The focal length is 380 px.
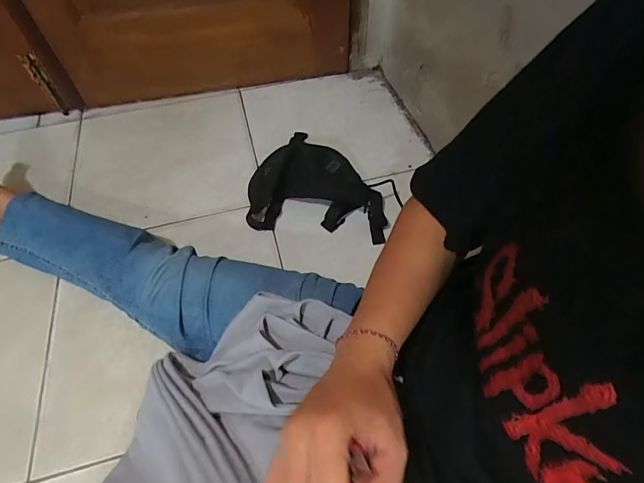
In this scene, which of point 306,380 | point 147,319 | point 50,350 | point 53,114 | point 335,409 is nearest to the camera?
point 335,409

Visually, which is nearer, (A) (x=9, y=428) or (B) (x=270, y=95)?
(A) (x=9, y=428)

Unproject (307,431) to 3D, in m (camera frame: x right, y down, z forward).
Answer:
(-0.009, 0.123, 0.244)

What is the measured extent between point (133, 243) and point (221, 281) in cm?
21.0

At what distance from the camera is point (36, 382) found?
59.0 cm

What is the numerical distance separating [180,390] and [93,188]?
0.602 meters

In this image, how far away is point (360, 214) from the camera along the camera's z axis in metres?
0.741

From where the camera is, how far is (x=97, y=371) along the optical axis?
604mm

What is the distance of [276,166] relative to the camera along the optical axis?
730mm

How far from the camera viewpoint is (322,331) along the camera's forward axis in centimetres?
42.3

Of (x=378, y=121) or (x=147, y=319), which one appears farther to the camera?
(x=378, y=121)

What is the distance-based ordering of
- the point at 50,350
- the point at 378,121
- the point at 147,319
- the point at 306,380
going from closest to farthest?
the point at 306,380 → the point at 147,319 → the point at 50,350 → the point at 378,121

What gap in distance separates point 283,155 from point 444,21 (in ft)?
1.238

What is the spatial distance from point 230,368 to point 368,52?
894mm

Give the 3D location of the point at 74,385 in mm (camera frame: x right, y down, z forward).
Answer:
(-387, 225, 594)

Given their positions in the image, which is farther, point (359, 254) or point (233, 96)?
point (233, 96)

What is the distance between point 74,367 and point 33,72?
756 millimetres

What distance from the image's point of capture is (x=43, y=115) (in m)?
1.006

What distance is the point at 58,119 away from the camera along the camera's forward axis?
3.287 feet

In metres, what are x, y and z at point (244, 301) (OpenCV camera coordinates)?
(-0.101, 0.077, 0.491)

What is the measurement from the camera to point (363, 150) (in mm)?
849

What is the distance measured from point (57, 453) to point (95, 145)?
2.440 feet

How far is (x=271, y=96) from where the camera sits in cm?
99.2
